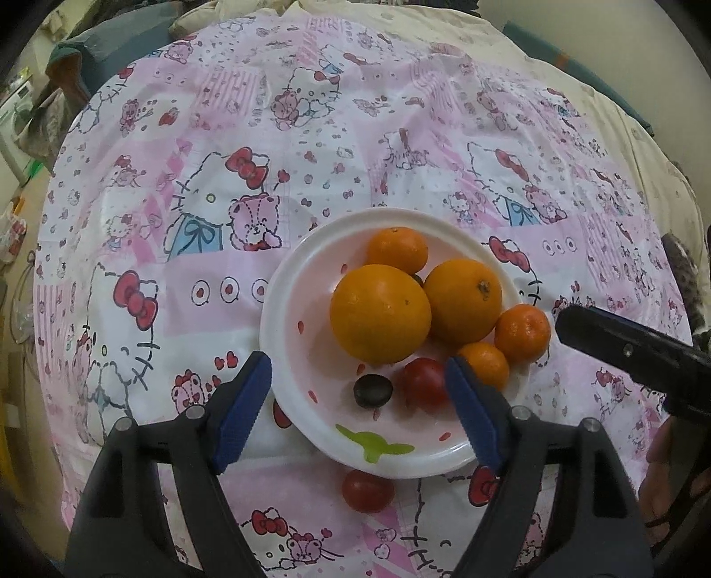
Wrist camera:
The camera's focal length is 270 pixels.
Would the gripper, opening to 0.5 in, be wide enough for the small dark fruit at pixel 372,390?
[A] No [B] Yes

A

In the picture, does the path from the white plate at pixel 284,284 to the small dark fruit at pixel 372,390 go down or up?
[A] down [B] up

A

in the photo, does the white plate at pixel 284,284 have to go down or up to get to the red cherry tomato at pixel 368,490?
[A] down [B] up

A

